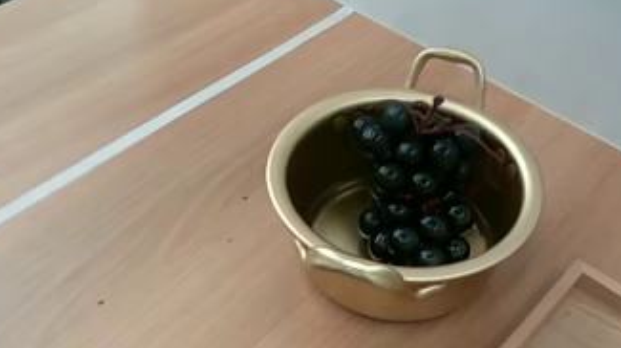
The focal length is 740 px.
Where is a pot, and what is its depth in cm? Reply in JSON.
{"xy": [316, 174], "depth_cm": 49.4}
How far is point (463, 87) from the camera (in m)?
0.631
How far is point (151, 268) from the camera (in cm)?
47.0
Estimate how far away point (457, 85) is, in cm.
63.2
